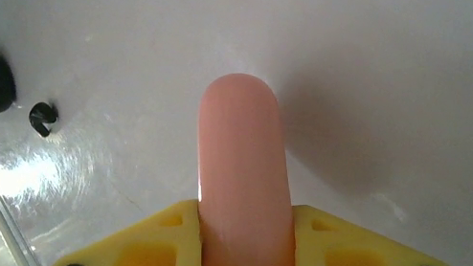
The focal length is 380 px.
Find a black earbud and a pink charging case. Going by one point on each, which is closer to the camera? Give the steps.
Black earbud: at (42, 115), depth: about 24.2 cm
Pink charging case: at (240, 146), depth: about 8.2 cm
Depths: 8.2 < 24.2
Answer: pink charging case
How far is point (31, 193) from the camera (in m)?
0.33
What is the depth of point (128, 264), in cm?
6.5
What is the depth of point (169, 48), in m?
0.15
